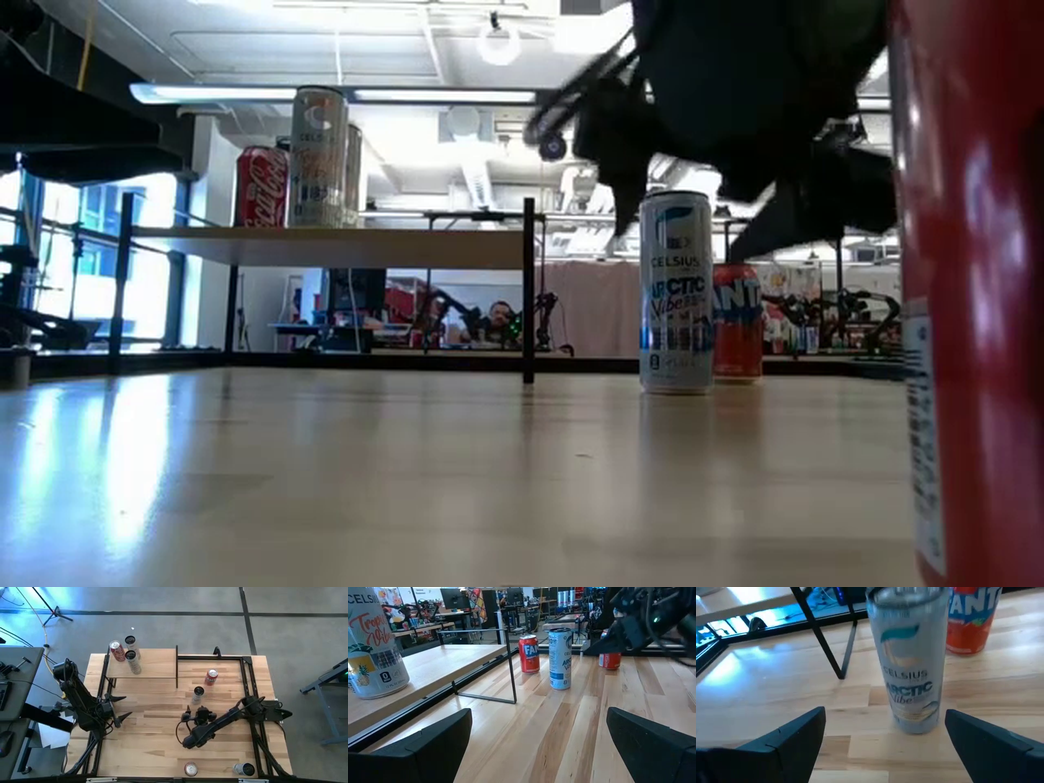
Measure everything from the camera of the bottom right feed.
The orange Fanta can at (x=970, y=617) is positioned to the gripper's right.
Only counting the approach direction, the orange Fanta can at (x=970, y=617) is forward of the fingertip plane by 0.153 metres.
